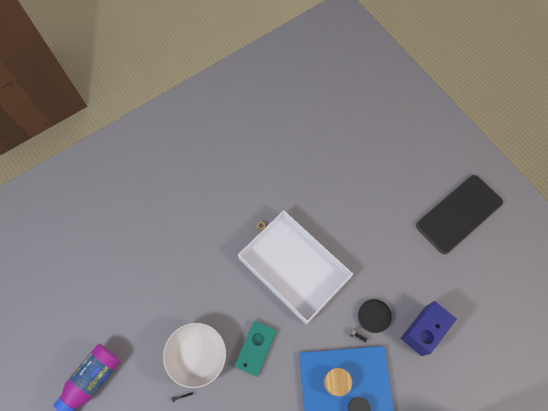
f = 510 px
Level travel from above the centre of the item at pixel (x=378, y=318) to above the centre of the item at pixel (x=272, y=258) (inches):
5.8 in
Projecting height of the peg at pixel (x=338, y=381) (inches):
1.0 in
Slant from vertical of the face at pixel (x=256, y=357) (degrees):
90°
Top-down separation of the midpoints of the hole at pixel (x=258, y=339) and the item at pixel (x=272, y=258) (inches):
5.0 in
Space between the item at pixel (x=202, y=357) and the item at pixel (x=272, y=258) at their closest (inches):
4.2 in
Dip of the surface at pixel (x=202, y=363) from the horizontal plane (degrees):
0°
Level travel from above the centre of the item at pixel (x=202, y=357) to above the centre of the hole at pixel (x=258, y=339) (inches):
3.8 in
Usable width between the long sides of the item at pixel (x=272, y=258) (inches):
4.0 in
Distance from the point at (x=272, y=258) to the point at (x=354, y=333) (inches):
6.9 in
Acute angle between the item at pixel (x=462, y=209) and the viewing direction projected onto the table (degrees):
51°
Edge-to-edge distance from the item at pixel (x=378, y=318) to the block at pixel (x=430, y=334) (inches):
1.0 in
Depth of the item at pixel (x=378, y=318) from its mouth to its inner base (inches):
0.3 in
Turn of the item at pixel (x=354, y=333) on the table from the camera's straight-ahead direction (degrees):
58°
